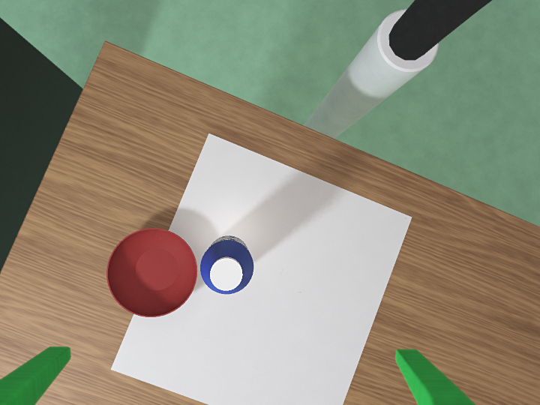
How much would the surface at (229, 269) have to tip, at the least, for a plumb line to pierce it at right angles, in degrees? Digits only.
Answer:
0
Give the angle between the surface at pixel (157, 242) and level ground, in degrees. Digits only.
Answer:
31
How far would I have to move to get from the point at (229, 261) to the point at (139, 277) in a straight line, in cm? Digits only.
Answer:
20.9
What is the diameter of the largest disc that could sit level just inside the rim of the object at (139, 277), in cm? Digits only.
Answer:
10.8
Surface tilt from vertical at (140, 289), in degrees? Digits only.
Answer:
61
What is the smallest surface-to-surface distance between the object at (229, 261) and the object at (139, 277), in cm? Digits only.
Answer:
1.2
